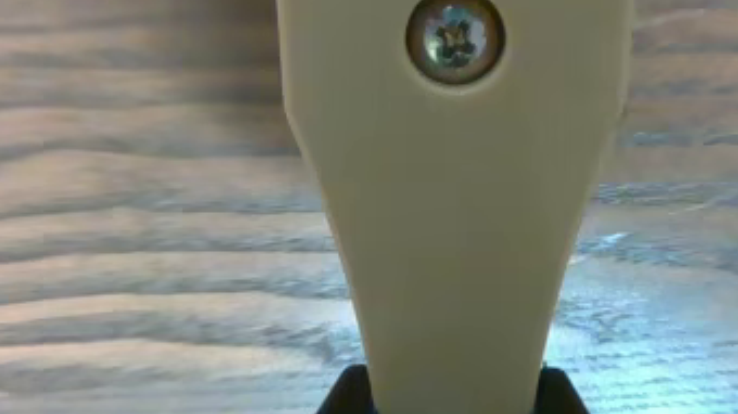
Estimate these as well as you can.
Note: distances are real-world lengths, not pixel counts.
The estimated distance from the spot at pixel 137,124 to the spot at pixel 202,235 is 28 mm.
The photo places the spot at pixel 124,154 at a depth of 161 mm.
Seen from the camera, the spot at pixel 53,326 lies at a depth of 173 mm.
